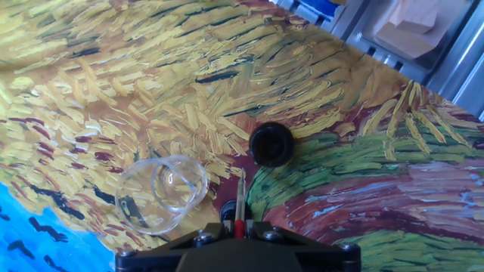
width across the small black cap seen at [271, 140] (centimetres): 4.9
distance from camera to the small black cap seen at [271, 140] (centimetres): 37.9
